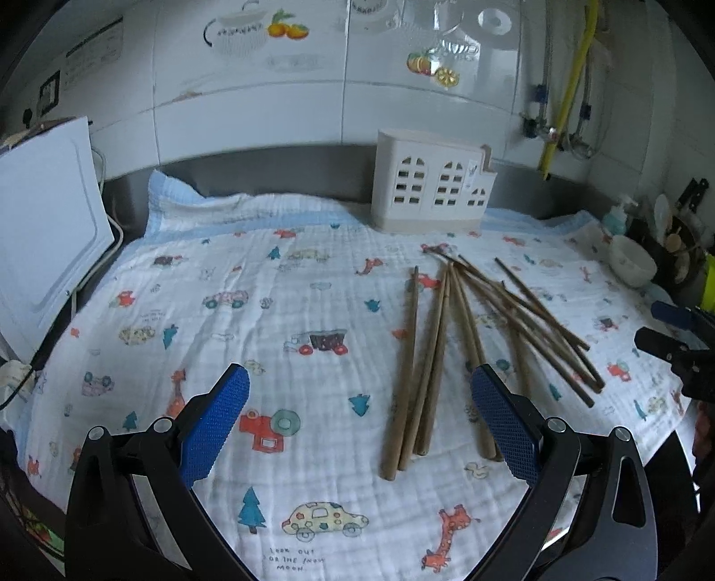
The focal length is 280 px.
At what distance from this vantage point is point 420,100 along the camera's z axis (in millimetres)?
376

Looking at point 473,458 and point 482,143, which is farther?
point 482,143

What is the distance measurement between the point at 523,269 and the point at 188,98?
58.6cm

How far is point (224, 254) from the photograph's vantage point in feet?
1.08

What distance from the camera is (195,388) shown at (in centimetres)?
18.0

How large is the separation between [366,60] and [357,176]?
20.3cm

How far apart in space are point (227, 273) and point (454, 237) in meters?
0.33

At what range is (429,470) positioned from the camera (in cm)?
15.0

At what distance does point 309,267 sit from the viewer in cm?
31.5

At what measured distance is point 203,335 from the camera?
22.3 centimetres

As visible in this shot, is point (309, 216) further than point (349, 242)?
Yes

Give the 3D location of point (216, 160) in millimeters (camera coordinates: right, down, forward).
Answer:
(-232, -207, 366)

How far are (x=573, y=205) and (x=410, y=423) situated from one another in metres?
0.69

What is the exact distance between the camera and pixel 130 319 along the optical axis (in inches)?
8.82

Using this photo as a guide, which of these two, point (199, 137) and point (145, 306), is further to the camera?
point (199, 137)

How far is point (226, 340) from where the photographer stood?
22.3 cm

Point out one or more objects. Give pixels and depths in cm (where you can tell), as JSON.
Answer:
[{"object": "white appliance", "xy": [40, 233]}, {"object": "white plastic utensil holder", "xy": [431, 195], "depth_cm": 36.3}]

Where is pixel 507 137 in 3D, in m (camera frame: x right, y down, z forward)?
(0.295, -0.303, 0.432)
